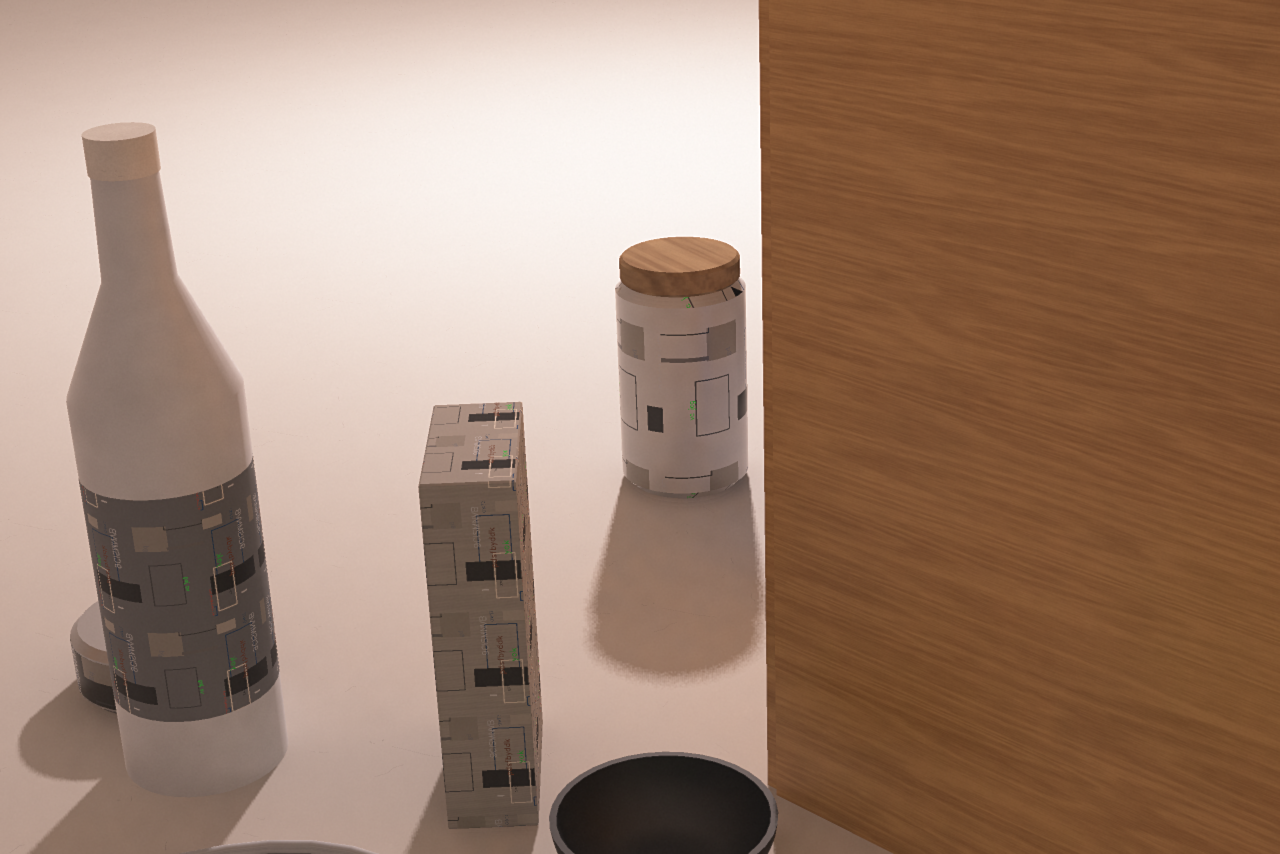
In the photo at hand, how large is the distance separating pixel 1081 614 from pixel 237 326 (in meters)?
0.90

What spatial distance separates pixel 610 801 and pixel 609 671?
142mm

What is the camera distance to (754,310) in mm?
1467

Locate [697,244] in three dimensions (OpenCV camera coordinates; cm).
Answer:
(3.4, -10.8, 115.9)

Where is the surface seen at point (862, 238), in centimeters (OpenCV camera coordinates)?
(8.4, -7.1, 74.4)

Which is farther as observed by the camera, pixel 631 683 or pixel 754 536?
pixel 754 536

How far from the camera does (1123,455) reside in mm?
688

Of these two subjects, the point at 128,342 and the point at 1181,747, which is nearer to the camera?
the point at 1181,747

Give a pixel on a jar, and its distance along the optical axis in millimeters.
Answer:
(682,366), 1130 millimeters

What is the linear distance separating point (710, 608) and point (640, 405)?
158 mm

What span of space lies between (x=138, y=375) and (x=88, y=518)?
0.08 metres

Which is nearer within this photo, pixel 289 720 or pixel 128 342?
pixel 128 342

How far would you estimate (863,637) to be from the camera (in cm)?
81.0

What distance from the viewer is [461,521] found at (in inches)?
31.71

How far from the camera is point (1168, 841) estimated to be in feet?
2.39

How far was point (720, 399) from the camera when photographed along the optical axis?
1145mm

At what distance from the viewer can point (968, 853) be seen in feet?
2.64

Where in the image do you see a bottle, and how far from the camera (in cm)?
[170, 501], 83.8 cm

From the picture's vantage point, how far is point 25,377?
4.571ft
